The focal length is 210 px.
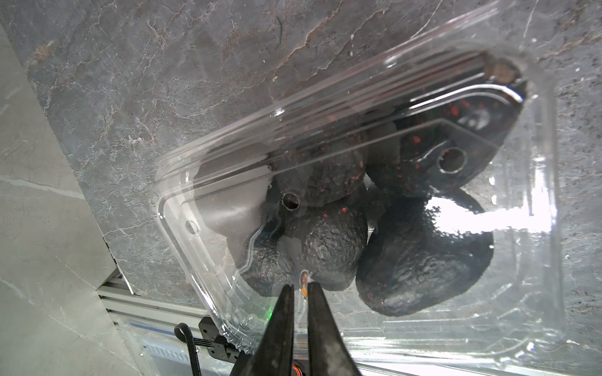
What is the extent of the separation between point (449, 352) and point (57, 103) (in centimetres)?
49.2

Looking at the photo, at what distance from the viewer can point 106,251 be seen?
37.0cm

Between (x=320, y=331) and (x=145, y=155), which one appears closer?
(x=320, y=331)

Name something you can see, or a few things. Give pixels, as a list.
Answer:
- small white-and-orange sticker [303, 281]
- lid [358, 195]

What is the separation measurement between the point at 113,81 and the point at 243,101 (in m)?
0.14

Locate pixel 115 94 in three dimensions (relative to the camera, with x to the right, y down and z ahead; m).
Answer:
(-0.189, -0.082, 0.215)

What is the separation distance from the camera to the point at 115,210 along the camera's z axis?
0.28 m

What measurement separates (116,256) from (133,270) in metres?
0.03

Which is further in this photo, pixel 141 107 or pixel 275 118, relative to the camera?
pixel 141 107

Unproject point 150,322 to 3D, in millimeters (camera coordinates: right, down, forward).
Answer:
(-249, 222, 347)

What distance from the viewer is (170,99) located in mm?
198

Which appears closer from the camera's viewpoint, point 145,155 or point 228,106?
point 228,106

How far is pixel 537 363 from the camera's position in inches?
7.27

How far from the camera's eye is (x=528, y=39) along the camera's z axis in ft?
0.39

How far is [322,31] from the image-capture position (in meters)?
0.15

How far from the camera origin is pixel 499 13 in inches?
4.69

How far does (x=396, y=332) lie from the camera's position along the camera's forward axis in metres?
0.21

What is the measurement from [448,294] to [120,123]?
318 millimetres
